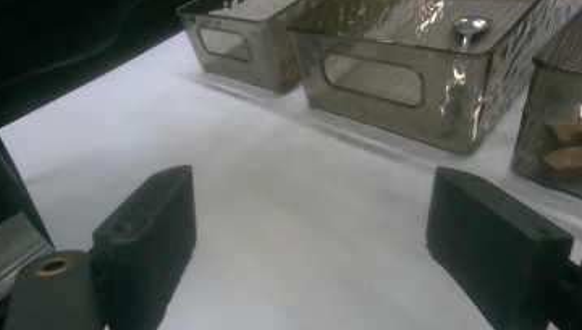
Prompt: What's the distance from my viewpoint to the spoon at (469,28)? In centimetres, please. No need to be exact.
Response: 35 cm.

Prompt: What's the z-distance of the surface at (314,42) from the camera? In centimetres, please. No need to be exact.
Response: 27 cm.

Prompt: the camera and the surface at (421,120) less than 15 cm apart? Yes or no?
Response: No.

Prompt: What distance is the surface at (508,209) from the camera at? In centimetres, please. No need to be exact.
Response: 7 cm.

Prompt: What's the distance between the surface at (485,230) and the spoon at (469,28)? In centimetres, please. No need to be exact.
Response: 34 cm.

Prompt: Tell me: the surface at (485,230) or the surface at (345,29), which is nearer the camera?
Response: The surface at (485,230).

